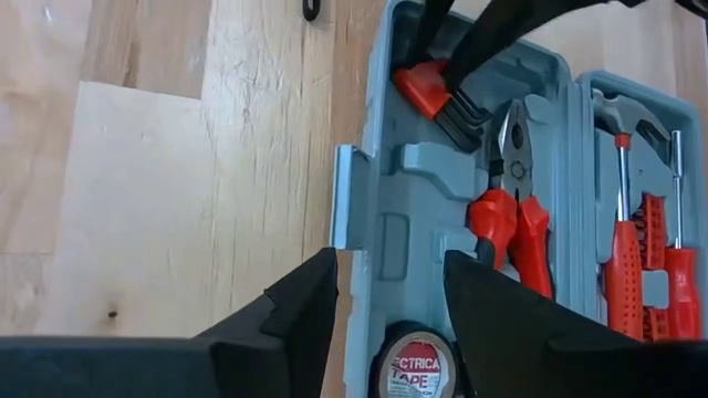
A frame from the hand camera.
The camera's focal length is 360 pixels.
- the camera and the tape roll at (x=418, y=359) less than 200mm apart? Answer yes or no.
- yes
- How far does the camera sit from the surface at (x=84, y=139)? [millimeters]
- 136mm
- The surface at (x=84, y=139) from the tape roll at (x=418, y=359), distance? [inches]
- 6.5in
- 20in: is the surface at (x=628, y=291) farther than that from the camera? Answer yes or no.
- no
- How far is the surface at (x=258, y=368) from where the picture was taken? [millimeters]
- 46mm
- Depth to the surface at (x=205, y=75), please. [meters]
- 0.155m
